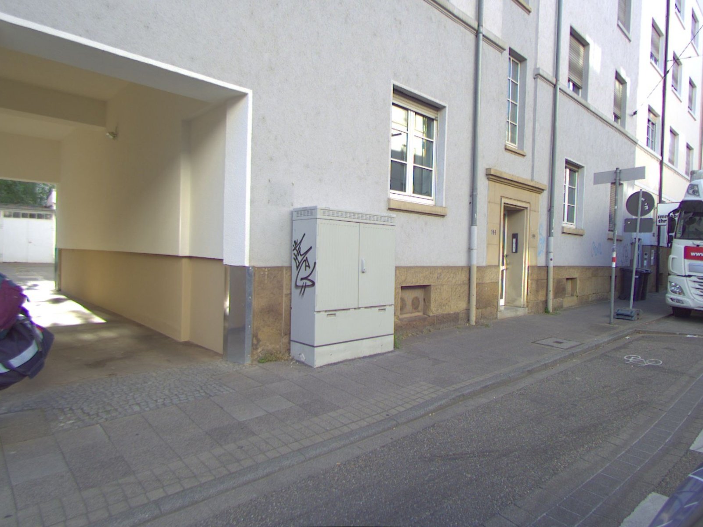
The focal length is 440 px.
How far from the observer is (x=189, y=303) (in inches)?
252

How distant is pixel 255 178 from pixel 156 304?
129 inches

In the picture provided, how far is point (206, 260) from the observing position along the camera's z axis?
6.02 meters

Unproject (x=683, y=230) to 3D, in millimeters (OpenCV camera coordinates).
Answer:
(8256, -797, 10790)

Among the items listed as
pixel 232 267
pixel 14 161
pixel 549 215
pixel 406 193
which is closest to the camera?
pixel 232 267

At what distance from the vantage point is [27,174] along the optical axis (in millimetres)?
11943

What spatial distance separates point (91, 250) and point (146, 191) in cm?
405

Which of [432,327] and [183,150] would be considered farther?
[432,327]

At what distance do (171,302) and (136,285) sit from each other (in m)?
1.61

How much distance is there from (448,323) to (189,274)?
4.46m

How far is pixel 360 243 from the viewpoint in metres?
5.59

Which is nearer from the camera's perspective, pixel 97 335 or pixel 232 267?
pixel 232 267

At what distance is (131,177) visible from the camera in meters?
7.79

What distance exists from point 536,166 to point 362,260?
6.57 meters

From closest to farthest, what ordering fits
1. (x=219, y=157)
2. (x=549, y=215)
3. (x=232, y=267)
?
(x=232, y=267)
(x=219, y=157)
(x=549, y=215)

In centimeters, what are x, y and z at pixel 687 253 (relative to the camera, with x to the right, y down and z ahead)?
(821, -24, 1062)

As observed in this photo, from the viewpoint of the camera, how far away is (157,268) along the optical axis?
7.09 metres

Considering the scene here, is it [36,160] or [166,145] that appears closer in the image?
[166,145]

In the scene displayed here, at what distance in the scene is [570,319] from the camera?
366 inches

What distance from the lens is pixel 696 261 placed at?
413 inches

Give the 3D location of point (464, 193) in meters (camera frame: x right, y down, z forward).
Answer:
(2.11, -1.27, 8.11)

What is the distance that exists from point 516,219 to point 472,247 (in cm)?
251

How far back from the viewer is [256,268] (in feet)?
16.9
